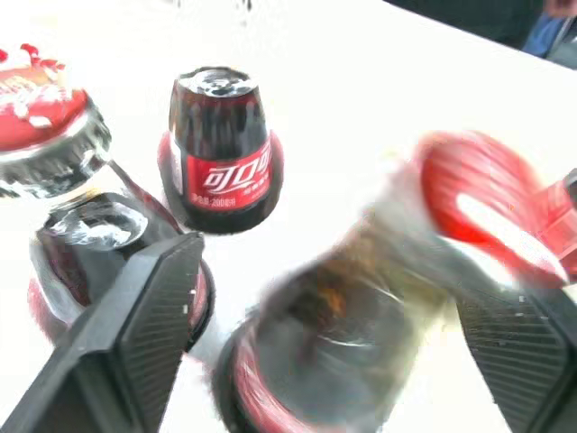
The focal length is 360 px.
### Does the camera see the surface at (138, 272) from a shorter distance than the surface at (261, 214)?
yes

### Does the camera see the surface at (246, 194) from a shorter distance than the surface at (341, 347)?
no

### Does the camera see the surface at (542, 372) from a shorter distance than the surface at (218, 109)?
yes

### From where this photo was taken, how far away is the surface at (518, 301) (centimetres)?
6.2

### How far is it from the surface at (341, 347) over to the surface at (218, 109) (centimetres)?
9.0

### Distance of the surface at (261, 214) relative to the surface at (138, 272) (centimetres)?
10.3

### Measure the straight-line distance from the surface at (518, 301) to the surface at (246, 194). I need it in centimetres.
11.3

